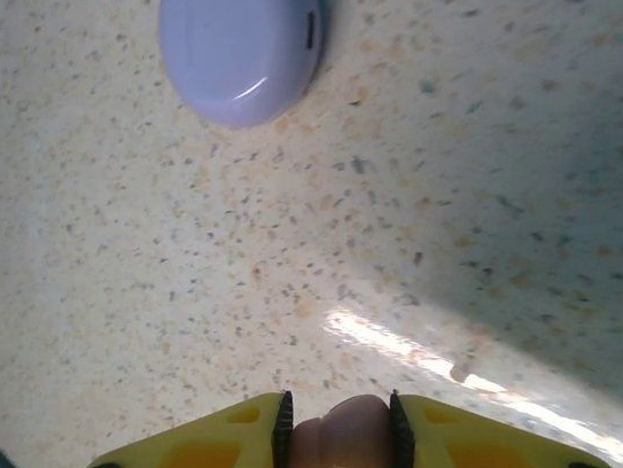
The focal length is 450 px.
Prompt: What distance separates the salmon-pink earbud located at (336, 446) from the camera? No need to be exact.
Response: 84 millimetres

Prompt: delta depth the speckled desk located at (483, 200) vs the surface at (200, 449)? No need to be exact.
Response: 34 millimetres

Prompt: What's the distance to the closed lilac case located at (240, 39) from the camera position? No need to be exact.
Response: 117 millimetres

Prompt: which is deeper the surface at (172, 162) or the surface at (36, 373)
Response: the surface at (36, 373)

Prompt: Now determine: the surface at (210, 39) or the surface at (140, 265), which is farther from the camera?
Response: the surface at (140, 265)

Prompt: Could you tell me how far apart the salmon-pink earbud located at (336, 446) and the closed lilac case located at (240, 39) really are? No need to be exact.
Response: 99 millimetres

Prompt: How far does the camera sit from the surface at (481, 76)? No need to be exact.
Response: 100 millimetres

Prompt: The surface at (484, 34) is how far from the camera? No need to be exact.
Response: 98 millimetres

